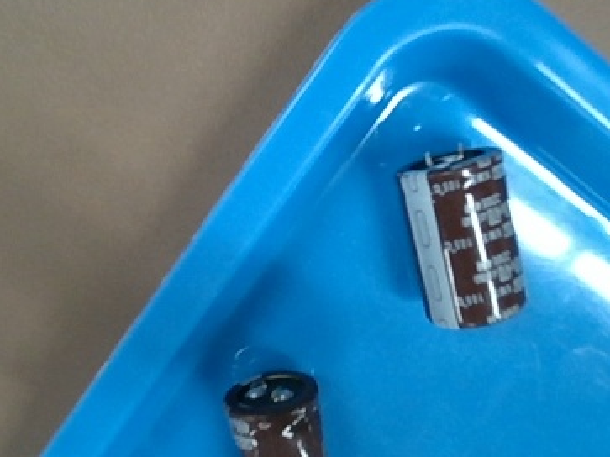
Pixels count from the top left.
Question: What's the straight distance from pixel [511, 9] over to pixel [602, 417], in mm? Tell me briefly.
Answer: distance from pixel [511, 9] to pixel [602, 417] is roughly 139 millimeters

Question: Along the viewing direction, how far away is pixel [229, 49], in mm? Tell me briefly.
Answer: From the lens, pixel [229, 49] is about 191 millimeters away.

Question: Camera-to-pixel [347, 39] range, in mm? Tell me briefly.
Answer: The estimated depth of pixel [347, 39] from the camera is 158 millimeters.

Question: I'd like the distance from the camera to pixel [511, 9]. Give it in mm. Tell me briefly.
Answer: The distance between the lens and pixel [511, 9] is 159 millimeters.

